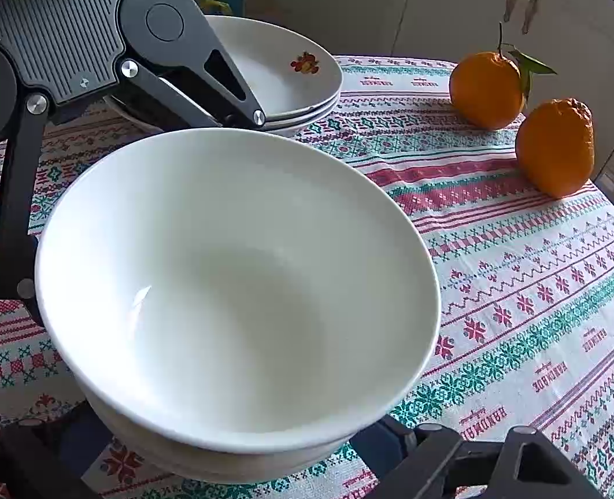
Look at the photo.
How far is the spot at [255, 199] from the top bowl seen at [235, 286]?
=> 1.2 inches
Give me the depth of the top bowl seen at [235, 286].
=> 5.7 inches
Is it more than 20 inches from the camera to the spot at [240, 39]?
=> no
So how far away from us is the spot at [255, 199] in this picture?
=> 5.8 inches
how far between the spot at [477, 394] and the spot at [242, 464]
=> 6.7 inches
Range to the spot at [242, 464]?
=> 3.3 inches
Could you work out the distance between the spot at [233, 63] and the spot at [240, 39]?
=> 8.4 inches
